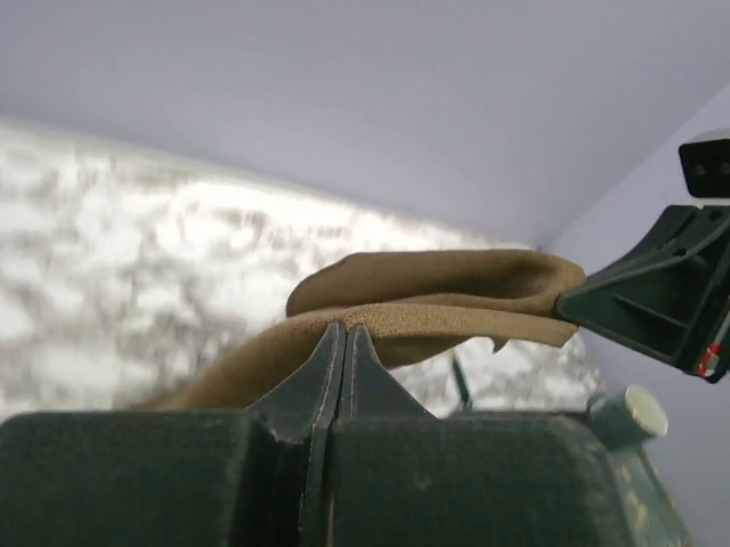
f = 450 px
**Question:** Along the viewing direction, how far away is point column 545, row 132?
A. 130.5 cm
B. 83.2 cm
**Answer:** B. 83.2 cm

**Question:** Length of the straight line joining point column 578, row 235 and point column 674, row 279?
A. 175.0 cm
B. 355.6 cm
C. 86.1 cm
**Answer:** C. 86.1 cm

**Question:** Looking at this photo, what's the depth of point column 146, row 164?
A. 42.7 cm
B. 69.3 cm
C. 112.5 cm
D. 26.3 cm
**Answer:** B. 69.3 cm

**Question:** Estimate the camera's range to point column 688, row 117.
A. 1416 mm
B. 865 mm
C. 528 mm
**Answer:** B. 865 mm

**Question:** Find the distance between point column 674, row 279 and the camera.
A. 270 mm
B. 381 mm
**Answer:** A. 270 mm

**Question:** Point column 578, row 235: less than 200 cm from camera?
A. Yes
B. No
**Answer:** A. Yes

